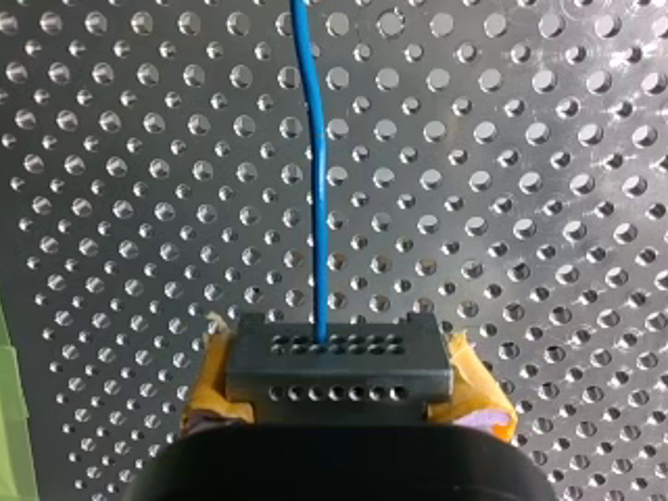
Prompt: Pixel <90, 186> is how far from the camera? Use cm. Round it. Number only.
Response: 29

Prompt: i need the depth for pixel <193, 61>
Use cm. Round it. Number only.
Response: 26

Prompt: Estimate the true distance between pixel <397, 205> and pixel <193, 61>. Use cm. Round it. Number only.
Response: 10

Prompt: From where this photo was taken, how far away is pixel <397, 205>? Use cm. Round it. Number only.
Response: 27

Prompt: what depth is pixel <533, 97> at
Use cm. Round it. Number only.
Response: 25

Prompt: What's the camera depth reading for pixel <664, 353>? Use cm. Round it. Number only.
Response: 28

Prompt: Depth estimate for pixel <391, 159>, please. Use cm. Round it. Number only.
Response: 26

